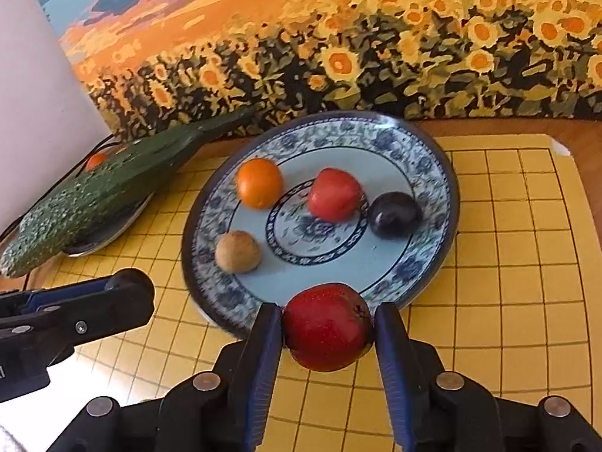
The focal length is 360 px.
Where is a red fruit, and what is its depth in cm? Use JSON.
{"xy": [328, 334], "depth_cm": 10.9}
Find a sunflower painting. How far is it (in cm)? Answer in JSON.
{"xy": [360, 19], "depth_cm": 21.8}
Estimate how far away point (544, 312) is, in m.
0.15
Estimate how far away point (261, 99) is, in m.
0.28
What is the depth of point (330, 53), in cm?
24.2
